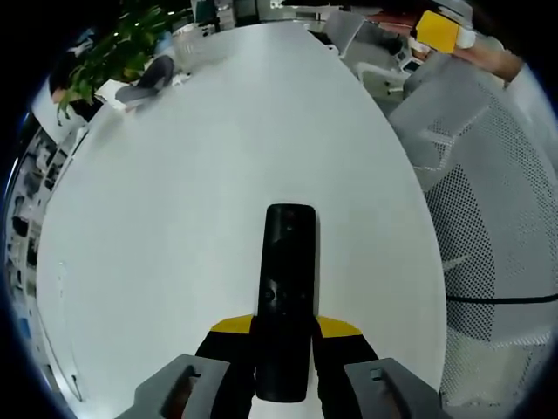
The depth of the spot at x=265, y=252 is 12.0 cm.
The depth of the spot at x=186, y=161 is 17.9 cm.
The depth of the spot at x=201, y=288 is 13.3 cm.
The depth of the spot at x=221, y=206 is 15.7 cm.
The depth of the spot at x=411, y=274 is 13.0 cm.
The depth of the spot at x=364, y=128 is 18.7 cm.
